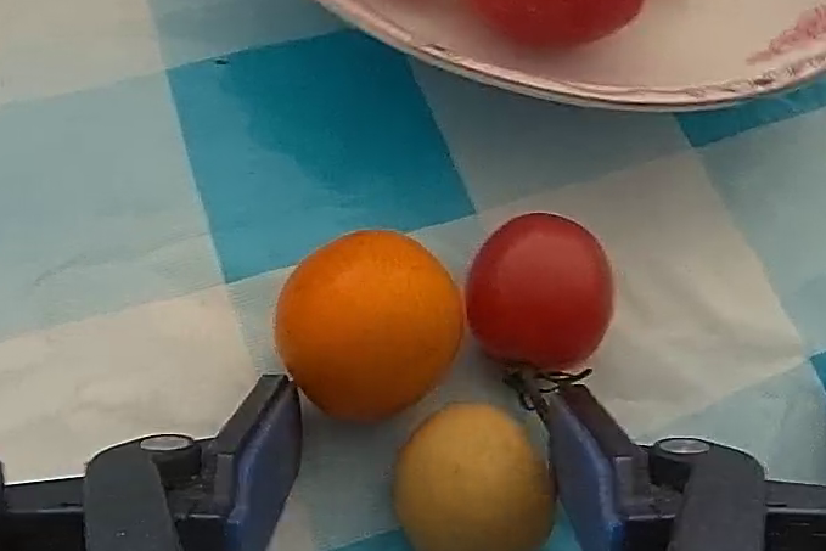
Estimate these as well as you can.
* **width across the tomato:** 3cm
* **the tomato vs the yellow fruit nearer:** the yellow fruit
